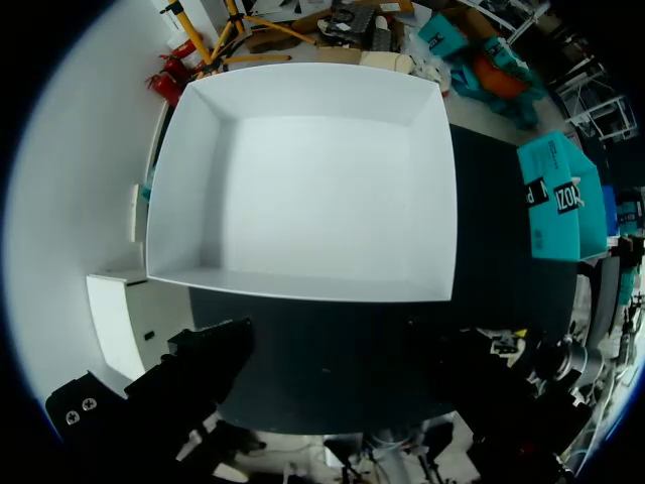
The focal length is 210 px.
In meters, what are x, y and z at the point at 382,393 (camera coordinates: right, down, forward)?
(0.109, 0.296, 0.351)

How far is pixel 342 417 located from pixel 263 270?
35.5 cm

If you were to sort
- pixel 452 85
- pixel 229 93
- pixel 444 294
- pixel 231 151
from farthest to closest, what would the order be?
pixel 452 85, pixel 231 151, pixel 229 93, pixel 444 294

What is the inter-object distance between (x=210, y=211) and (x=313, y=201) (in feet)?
0.62

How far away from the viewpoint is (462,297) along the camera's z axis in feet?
1.15

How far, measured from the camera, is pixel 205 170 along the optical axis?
320 millimetres

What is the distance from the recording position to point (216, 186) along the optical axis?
338 mm

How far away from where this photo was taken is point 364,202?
0.34 m

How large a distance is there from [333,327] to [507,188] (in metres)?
0.49

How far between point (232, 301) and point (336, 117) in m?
0.38

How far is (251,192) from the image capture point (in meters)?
0.34

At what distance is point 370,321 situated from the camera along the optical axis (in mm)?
348

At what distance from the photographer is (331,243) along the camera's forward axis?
34.3cm

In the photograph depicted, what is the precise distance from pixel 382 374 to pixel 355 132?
1.489 ft

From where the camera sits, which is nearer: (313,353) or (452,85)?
(313,353)

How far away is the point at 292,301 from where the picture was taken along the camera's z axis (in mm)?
345

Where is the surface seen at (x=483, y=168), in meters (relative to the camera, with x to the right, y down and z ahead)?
(0.332, -0.171, 0.346)

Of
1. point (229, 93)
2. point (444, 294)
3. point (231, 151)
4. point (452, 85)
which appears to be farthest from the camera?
point (452, 85)

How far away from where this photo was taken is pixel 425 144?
269 mm

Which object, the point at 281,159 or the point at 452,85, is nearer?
the point at 281,159

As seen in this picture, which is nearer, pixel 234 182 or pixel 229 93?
pixel 229 93

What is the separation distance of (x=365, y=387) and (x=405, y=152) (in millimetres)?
453

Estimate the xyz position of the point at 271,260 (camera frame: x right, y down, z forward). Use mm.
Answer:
(-94, 20, 343)
